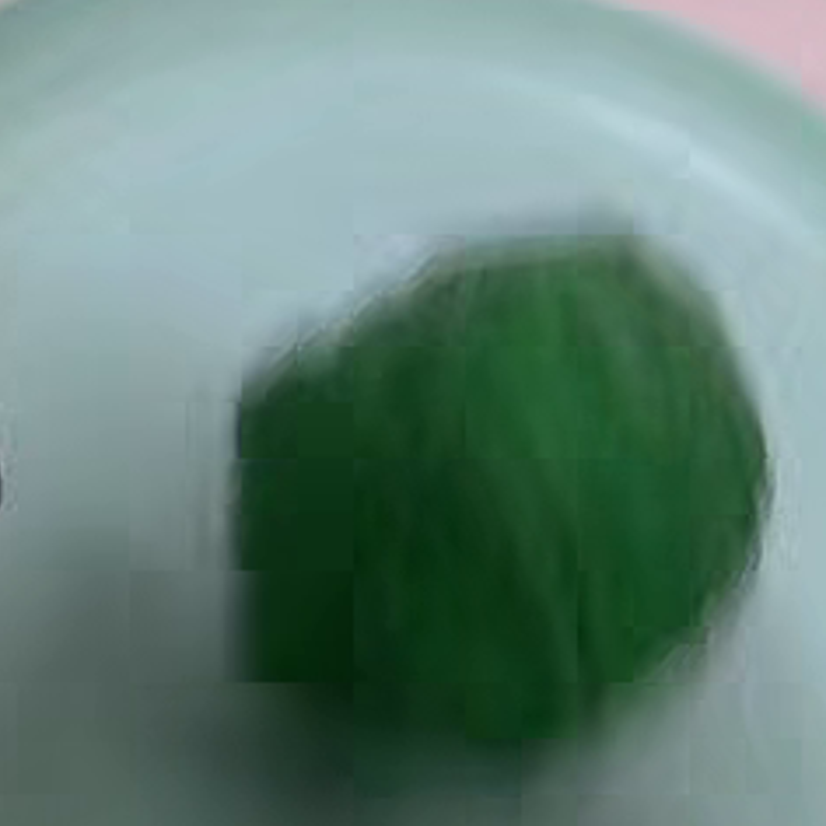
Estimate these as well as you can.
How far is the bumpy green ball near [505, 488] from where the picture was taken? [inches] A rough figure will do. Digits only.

5

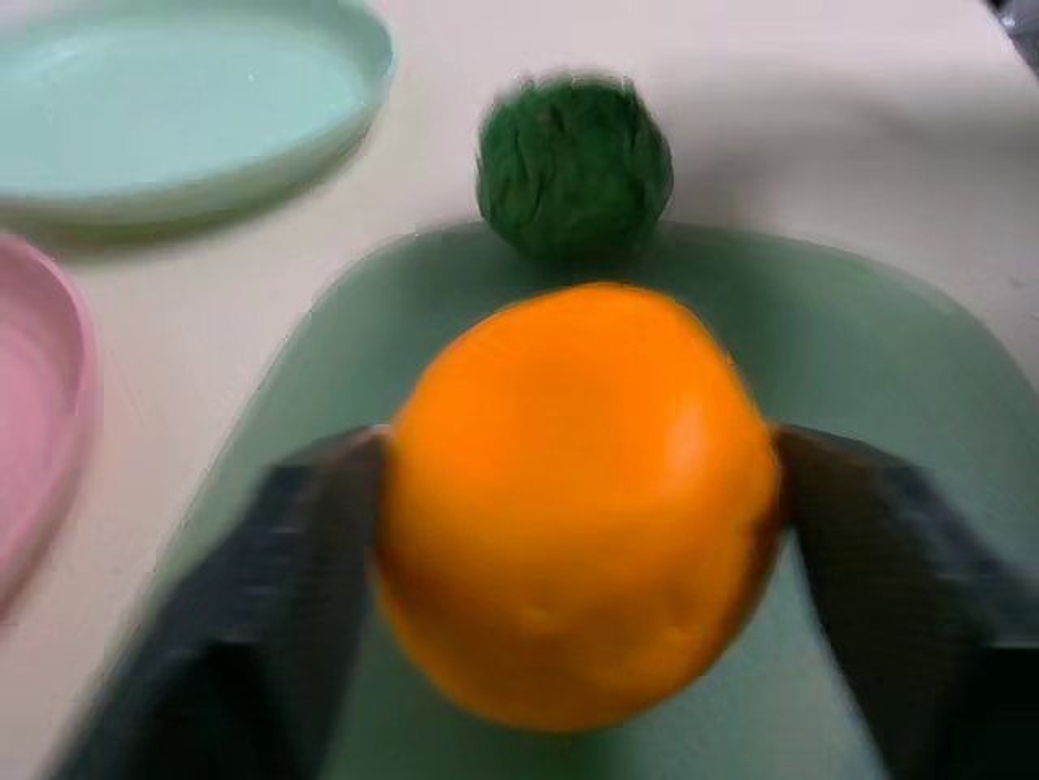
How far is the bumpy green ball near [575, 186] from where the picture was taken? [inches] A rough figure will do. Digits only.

7

